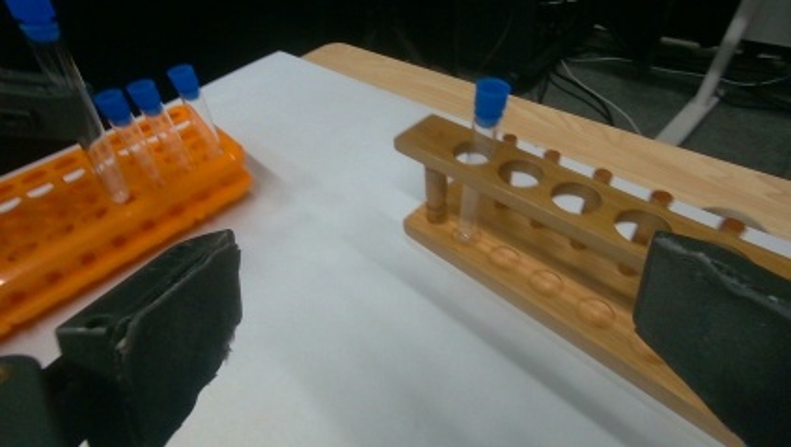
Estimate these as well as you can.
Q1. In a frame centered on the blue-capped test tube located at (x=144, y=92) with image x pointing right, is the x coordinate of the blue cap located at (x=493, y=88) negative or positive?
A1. positive

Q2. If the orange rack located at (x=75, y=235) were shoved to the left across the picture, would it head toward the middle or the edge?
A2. the edge

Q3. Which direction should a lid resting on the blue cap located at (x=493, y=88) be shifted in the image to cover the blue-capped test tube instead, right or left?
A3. left

